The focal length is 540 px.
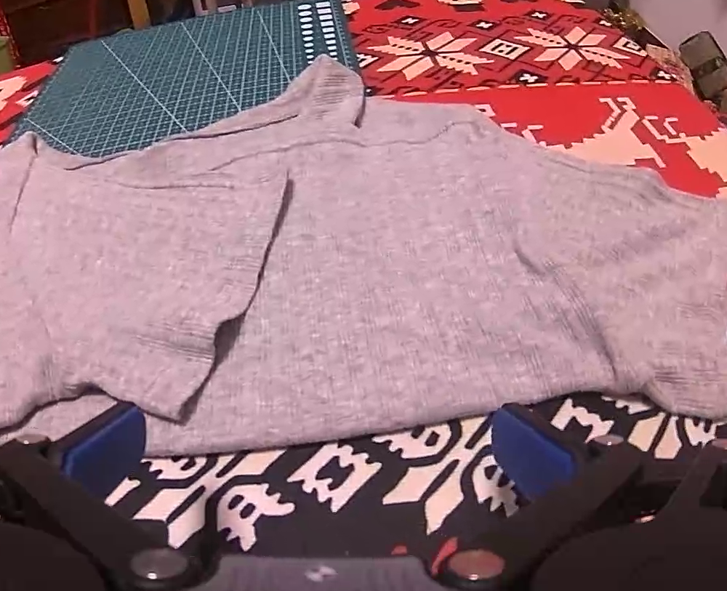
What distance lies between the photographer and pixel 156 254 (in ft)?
0.821

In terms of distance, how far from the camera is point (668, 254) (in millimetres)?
246

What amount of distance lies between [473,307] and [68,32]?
1875mm

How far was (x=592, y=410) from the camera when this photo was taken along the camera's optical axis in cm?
20.2

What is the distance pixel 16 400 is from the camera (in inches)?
7.73

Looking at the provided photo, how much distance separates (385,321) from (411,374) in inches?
1.05

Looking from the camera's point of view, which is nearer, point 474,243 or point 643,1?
point 474,243

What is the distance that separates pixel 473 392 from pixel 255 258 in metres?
0.114

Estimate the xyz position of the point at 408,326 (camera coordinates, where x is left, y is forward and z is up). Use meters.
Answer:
(-0.019, 0.223, -0.013)

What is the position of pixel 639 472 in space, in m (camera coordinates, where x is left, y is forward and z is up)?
(-0.048, 0.080, -0.030)

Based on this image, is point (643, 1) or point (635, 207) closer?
point (635, 207)

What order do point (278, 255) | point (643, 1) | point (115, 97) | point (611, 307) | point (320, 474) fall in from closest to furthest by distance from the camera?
point (320, 474) → point (611, 307) → point (278, 255) → point (115, 97) → point (643, 1)

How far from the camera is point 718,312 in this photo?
21.8 centimetres

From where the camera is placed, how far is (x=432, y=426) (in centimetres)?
20.5

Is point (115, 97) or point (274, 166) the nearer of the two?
point (274, 166)

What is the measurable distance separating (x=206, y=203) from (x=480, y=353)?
0.512 ft

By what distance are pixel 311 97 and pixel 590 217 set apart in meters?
0.183

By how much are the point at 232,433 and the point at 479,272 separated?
0.127m

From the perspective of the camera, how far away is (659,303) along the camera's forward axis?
22.4 cm

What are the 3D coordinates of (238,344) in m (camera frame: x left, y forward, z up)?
(0.052, 0.223, -0.021)

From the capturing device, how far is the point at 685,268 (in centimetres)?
23.7

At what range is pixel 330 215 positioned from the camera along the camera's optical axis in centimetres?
26.5

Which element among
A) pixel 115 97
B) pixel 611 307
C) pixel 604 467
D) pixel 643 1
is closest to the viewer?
pixel 604 467
